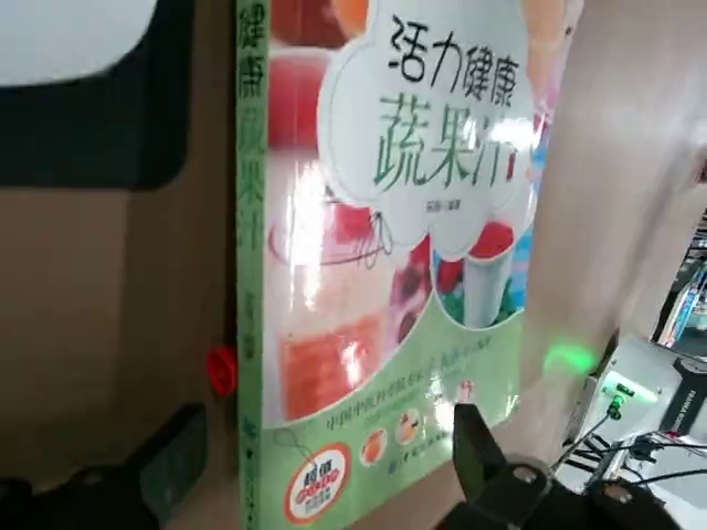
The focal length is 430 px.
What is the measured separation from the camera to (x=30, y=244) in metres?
0.094

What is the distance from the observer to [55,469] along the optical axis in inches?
4.53

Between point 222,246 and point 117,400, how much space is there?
53mm

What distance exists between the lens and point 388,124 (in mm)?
133

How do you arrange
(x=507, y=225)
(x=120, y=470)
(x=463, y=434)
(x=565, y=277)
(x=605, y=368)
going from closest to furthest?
(x=120, y=470) → (x=463, y=434) → (x=507, y=225) → (x=565, y=277) → (x=605, y=368)

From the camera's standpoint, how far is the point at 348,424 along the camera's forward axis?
0.509ft

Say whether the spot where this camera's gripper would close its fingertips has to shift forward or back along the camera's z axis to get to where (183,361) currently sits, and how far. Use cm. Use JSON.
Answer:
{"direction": "back", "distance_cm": 2.3}

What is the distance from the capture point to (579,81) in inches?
10.80

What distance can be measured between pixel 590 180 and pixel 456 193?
0.252 metres

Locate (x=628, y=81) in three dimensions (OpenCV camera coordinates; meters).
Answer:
(0.220, -0.154, 0.343)

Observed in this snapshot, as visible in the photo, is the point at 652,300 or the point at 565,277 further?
the point at 652,300

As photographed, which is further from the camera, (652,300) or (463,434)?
(652,300)

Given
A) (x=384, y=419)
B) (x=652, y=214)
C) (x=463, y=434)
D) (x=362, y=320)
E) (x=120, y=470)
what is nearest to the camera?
(x=120, y=470)

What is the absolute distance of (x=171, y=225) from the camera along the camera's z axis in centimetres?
11.5

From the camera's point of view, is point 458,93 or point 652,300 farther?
point 652,300

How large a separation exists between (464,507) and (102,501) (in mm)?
72

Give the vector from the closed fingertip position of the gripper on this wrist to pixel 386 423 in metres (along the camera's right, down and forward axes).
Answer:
(0.021, 0.011, 0.016)

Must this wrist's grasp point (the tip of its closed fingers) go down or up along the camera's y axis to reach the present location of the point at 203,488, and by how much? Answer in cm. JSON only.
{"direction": "down", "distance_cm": 3.0}

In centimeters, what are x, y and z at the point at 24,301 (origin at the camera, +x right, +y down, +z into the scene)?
(-7.5, 0.7, 9.7)

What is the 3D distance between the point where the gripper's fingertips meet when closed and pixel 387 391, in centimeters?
2.4

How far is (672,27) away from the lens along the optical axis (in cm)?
37.4

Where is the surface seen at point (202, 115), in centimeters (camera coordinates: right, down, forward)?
(-4.0, -4.1, 11.1)

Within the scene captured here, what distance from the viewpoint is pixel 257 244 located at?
0.115 m

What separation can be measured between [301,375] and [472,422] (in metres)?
0.053

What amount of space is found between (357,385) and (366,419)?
17mm

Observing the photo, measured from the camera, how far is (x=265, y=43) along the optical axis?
9.9 cm

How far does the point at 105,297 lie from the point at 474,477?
10.7 cm
